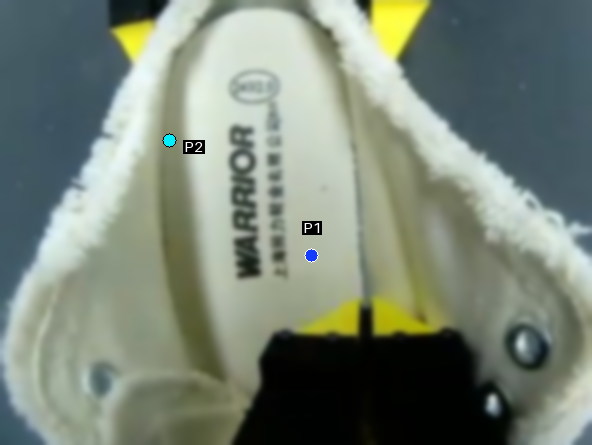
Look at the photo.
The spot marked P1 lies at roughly 101 millimetres from the camera.
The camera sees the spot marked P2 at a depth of 97 millimetres.
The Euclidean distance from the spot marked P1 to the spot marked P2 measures 55 millimetres.
